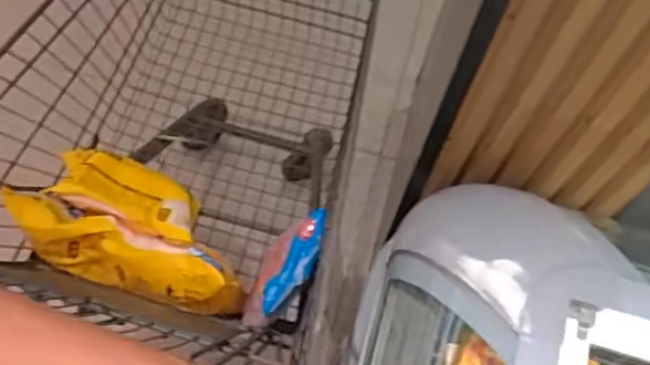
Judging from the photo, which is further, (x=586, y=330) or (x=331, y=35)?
(x=331, y=35)

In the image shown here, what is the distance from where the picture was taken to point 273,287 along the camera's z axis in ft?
2.991

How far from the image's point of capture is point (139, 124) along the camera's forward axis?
3.721ft

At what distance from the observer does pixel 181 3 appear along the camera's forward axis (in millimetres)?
1168

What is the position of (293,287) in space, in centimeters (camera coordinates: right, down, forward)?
(-4.1, 13.6, 91.4)

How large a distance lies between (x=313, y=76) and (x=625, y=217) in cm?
55.8

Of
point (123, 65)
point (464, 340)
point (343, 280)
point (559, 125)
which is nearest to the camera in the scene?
point (559, 125)

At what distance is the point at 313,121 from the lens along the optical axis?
45.52 inches

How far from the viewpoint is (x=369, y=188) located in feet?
5.145

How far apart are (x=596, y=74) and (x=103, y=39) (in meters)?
0.678

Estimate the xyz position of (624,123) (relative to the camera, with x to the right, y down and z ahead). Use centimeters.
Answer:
(27.3, -5.4, 66.2)

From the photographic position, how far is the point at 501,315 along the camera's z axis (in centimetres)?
61.3

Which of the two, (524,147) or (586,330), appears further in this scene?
(524,147)

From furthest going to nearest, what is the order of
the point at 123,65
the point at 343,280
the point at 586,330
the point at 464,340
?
the point at 343,280, the point at 123,65, the point at 464,340, the point at 586,330

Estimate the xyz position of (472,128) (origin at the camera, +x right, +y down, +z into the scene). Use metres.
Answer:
(0.155, -0.056, 0.753)

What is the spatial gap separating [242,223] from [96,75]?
30.6cm

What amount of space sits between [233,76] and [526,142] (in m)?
0.571

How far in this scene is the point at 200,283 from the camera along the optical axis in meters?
0.849

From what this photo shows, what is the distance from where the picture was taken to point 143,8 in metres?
1.091

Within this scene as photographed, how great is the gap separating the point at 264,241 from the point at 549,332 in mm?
543

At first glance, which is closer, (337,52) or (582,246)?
(582,246)

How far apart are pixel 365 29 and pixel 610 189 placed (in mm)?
517

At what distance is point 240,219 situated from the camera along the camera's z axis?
1.083 meters
